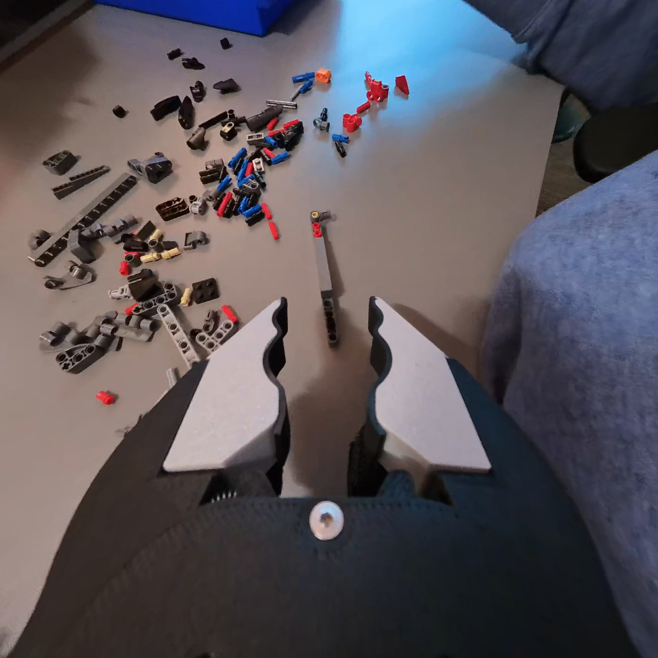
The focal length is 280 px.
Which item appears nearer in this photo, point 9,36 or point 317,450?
point 317,450

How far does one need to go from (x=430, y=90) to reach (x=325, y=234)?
0.656 feet

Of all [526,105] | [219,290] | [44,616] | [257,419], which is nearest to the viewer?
[44,616]

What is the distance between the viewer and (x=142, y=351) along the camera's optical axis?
18.4 cm

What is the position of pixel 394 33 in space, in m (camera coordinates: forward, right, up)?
(0.311, 0.074, 0.334)

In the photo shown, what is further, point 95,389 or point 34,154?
point 34,154

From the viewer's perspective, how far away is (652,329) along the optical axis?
3.63 inches

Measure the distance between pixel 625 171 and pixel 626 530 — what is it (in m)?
0.164

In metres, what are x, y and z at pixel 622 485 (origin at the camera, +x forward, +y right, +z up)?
(0.089, 0.094, -0.050)

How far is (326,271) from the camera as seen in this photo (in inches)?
7.34

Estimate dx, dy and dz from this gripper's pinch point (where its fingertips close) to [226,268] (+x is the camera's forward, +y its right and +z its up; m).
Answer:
(0.054, -0.076, 0.030)

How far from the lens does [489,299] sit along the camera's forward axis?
0.615 ft

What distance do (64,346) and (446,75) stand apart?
16.19 inches

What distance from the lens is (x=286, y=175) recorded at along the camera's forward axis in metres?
0.238

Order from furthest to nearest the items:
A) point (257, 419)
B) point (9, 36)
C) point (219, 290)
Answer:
point (9, 36), point (219, 290), point (257, 419)

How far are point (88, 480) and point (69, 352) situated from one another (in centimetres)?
8.1

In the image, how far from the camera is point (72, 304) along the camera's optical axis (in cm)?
19.9

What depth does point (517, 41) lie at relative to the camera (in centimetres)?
25.6

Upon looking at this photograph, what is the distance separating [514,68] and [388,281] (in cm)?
28.5

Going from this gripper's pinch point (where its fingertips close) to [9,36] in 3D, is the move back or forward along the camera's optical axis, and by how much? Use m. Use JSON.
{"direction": "forward", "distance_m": 0.186}

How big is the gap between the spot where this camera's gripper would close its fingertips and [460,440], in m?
0.100

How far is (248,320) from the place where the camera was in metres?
0.189

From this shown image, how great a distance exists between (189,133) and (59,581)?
0.328 m

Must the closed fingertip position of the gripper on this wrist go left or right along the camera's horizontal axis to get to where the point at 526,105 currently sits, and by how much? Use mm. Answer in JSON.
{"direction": "right", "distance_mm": 184}

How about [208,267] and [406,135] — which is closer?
[208,267]

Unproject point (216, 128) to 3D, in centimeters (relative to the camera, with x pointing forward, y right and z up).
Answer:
(26.5, -10.8, 19.3)

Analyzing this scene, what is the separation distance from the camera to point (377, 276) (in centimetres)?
19.8
